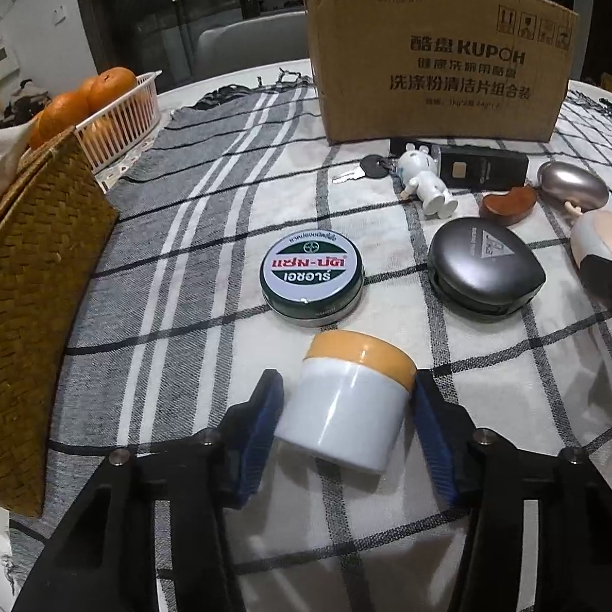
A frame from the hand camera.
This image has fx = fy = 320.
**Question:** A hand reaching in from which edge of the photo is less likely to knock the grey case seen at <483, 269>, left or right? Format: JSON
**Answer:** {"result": "left"}

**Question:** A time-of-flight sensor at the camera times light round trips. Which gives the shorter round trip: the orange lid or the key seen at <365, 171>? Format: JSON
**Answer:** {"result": "the orange lid"}

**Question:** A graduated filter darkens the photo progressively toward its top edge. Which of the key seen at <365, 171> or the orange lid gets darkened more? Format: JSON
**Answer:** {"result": "the key"}

